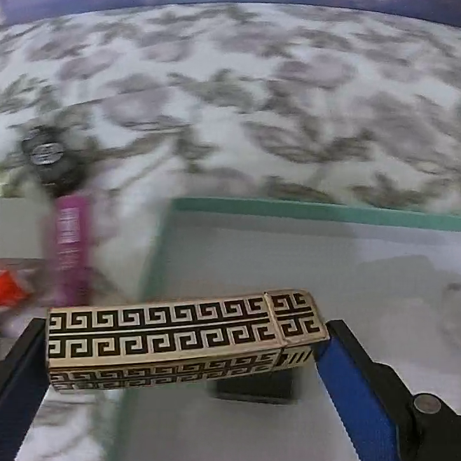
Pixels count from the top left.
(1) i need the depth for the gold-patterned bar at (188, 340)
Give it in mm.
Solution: 98 millimetres
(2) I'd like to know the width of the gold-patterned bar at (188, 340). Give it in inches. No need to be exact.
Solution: 1 inch
